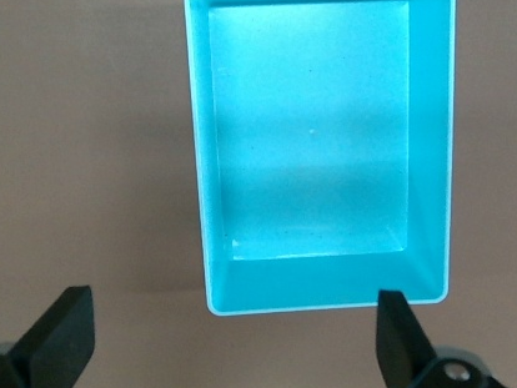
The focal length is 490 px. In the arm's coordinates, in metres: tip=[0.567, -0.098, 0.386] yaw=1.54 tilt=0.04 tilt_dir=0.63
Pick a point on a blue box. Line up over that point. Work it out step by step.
Blue box: pixel (437, 139)
Where the gripper would land: (250, 130)
Gap right in the image ≈ 0.184 m
Gap up in the image ≈ 0.000 m
Image right, in the arm's axes = (cos(yaw), sin(yaw)) = (cos(1.54), sin(1.54)) = (0.031, 1.000)
Image up, in the arm's axes = (-sin(yaw), cos(yaw)) = (-1.000, 0.031)
Move = gap right * image right + gap up * image up = 0.184 * (0.031, 1.000) + 0.000 * (-1.000, 0.031) = (0.006, 0.184) m
Target = tip + move = (0.567, -0.098) + (0.006, 0.184) = (0.573, 0.086) m
Distance to move = sqrt(0.006^2 + 0.184^2) = 0.184 m
Lined up before moving (within 0.02 m)? 0.184 >= 0.02, so no
